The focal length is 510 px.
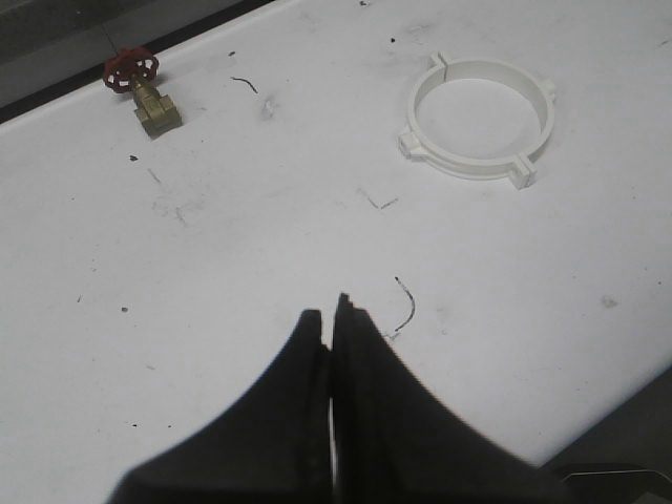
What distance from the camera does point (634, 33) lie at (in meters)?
0.490

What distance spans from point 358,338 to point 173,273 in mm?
327

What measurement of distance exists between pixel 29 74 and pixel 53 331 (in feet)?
0.829

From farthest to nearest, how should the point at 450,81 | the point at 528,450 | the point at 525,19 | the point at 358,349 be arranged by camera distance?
the point at 525,19, the point at 450,81, the point at 528,450, the point at 358,349

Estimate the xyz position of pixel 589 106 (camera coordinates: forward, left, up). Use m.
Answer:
(0.451, -0.220, 0.106)

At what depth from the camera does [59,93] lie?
1.663 feet

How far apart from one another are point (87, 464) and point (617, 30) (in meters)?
0.569

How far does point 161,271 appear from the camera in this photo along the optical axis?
0.403 metres

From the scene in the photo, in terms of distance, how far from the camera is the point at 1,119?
49.5 centimetres

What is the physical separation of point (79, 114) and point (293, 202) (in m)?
0.234

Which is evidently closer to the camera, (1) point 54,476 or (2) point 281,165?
(1) point 54,476

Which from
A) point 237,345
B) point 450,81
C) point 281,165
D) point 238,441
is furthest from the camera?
point 450,81

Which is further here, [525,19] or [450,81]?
[525,19]

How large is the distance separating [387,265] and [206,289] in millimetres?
139

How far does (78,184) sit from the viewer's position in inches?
17.74

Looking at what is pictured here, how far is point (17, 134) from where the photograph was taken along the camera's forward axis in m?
0.484

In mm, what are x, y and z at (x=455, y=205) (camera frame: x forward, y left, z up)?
(412, -95, 19)

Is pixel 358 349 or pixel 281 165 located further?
pixel 281 165

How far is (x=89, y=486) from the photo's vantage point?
1.076 feet

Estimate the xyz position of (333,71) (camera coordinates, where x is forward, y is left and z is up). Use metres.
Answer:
(0.498, 0.003, 0.151)

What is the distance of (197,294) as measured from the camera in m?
0.390

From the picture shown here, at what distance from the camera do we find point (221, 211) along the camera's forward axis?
0.427 m

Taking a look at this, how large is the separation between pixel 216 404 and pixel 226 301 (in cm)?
7.4
